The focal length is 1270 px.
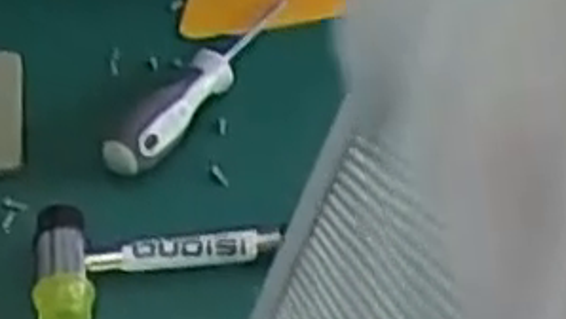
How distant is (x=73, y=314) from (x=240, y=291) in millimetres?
79

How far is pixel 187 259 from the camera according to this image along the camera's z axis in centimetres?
57.1

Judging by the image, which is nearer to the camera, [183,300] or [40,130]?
[183,300]

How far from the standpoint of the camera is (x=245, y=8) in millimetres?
772

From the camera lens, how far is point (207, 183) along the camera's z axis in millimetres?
624

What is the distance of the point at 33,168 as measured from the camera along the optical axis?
640mm

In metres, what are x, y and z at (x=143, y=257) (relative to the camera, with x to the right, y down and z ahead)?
(-0.063, 0.044, 0.569)

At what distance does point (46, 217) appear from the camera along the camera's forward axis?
582 mm

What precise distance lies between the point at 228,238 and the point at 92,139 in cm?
11.5

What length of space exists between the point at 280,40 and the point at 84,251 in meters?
0.175

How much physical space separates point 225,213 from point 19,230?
0.325 ft

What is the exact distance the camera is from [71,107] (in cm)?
66.0

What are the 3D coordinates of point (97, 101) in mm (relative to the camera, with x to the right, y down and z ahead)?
(-97, -30, 663)

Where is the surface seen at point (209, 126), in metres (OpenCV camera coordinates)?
(-0.038, -0.017, 0.658)

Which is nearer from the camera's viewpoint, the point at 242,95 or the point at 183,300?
the point at 183,300

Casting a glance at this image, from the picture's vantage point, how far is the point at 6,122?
2.149 feet

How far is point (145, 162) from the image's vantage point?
61.6cm

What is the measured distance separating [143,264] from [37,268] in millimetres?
51

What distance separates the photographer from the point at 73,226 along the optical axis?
0.577m

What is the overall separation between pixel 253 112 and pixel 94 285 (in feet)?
0.478
